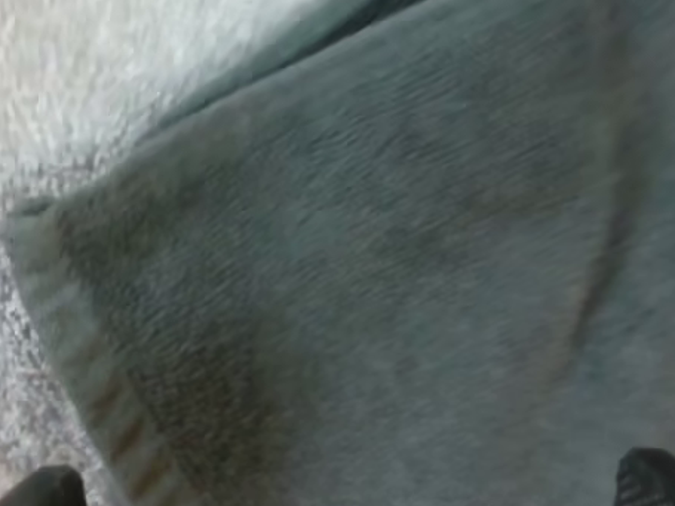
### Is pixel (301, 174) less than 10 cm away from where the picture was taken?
no

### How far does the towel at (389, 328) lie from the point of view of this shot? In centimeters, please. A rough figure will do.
around 21 cm

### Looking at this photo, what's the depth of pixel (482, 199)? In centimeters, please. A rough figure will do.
around 22 cm

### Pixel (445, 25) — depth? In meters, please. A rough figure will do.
around 0.22 m

